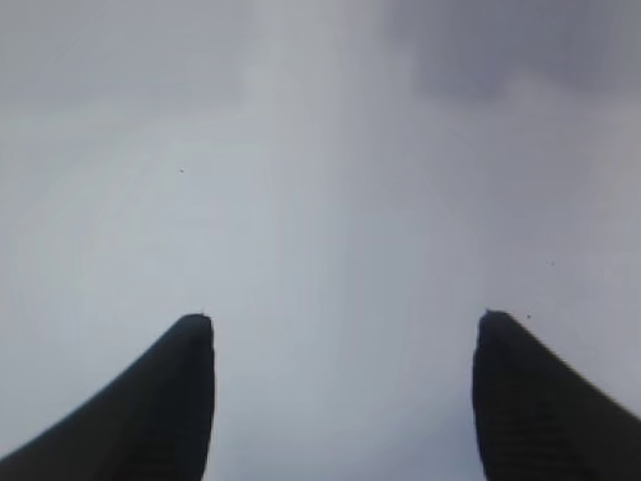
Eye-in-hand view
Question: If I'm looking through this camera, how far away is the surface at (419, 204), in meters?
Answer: 0.258 meters

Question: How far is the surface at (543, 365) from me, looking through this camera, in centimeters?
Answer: 9.8 centimeters

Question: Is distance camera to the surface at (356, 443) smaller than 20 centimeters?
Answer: nope

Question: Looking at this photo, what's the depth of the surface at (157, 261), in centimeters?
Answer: 26.9 centimeters

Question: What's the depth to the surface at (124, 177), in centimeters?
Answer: 25.9 centimeters

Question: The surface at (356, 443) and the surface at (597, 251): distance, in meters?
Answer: 0.134 meters

